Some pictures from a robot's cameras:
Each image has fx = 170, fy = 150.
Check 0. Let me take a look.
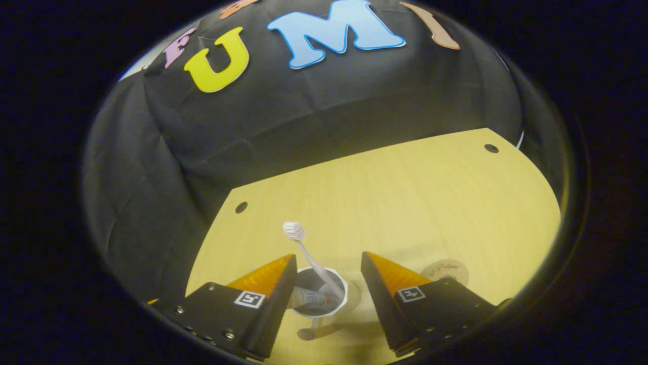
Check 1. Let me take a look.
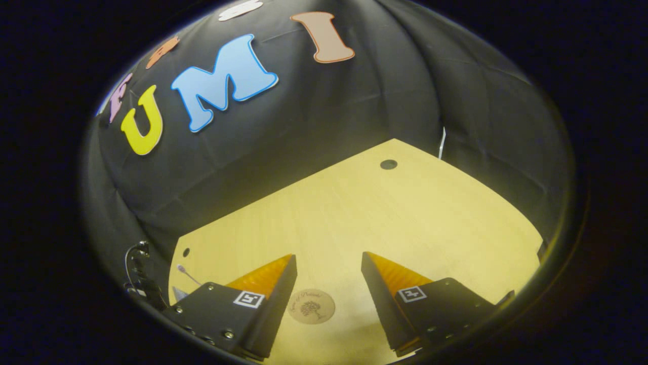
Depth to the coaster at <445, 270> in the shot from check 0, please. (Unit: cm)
17.8 cm, roughly.

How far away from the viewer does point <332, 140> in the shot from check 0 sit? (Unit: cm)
Maybe 53.6 cm.

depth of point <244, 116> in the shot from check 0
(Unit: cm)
Close to 50.8 cm.

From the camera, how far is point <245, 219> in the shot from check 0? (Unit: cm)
Point <245, 219> in the shot from check 0 sits about 49.1 cm away.

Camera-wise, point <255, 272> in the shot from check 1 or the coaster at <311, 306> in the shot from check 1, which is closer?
Point <255, 272> in the shot from check 1 is in front.

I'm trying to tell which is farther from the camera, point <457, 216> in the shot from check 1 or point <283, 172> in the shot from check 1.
Point <283, 172> in the shot from check 1 is deeper.

